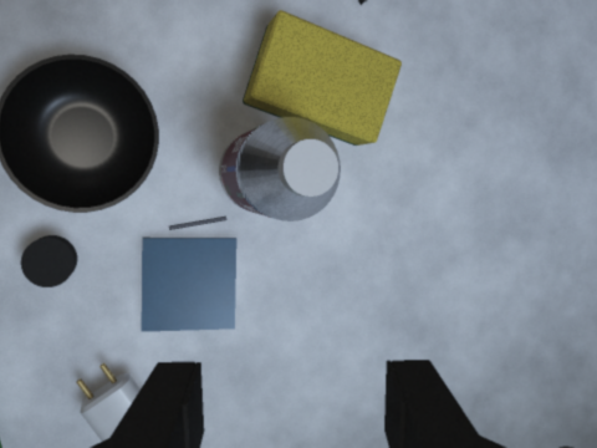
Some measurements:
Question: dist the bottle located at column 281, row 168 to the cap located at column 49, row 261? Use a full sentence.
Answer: The 3D distance between the bottle located at column 281, row 168 and the cap located at column 49, row 261 comes to 19.1 cm.

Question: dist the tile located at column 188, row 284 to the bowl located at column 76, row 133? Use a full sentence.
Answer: The 3D distance between the tile located at column 188, row 284 and the bowl located at column 76, row 133 comes to 13.4 cm.

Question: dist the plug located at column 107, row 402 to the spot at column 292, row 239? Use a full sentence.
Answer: The 3D distance between the plug located at column 107, row 402 and the spot at column 292, row 239 comes to 17.8 cm.

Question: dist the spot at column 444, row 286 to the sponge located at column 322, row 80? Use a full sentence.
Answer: The 3D distance between the spot at column 444, row 286 and the sponge located at column 322, row 80 comes to 20.3 cm.

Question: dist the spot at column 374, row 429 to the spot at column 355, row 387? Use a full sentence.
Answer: The 3D distance between the spot at column 374, row 429 and the spot at column 355, row 387 comes to 4.1 cm.

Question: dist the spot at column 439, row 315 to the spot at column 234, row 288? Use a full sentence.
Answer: The 3D distance between the spot at column 439, row 315 and the spot at column 234, row 288 comes to 17.7 cm.

